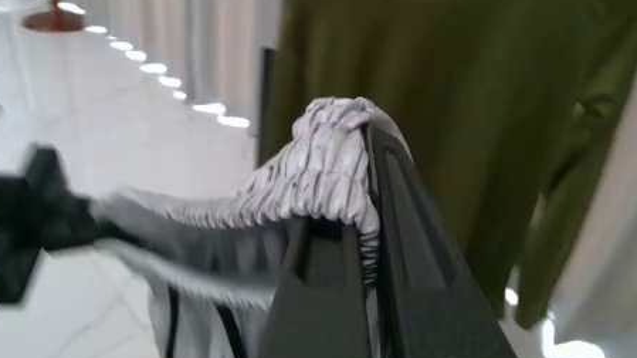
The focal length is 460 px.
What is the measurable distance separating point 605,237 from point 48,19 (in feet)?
9.718

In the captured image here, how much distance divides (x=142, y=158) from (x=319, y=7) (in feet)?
4.630

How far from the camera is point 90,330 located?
3.658 ft

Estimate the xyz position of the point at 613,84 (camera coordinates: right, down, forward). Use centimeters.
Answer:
(36.9, -11.8, 56.3)

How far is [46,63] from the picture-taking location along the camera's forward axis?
2.270 meters

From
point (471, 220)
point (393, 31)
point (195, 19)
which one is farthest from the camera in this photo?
point (195, 19)

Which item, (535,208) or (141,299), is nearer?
(535,208)

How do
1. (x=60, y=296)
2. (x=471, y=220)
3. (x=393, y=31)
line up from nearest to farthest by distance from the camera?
(x=393, y=31) → (x=471, y=220) → (x=60, y=296)

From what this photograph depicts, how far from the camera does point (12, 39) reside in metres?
2.482

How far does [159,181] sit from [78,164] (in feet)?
1.047

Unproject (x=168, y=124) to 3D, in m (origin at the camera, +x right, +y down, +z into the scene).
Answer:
(-0.629, -0.228, 1.907)

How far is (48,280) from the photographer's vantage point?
4.028 feet

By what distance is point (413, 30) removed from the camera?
19.69 inches

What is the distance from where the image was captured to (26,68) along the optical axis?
7.247 feet

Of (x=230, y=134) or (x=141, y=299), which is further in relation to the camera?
(x=230, y=134)

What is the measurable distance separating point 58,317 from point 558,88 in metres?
1.192

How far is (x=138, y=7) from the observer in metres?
2.150

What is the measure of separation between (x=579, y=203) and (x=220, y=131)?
149.0 centimetres

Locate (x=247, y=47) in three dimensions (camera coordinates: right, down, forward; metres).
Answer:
(-0.276, -0.509, 1.759)

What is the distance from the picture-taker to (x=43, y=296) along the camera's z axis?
1.187 metres

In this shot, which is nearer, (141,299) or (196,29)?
(141,299)

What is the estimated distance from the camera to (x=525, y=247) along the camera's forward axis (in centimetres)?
69.0

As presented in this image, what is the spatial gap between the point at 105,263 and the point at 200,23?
1.050m
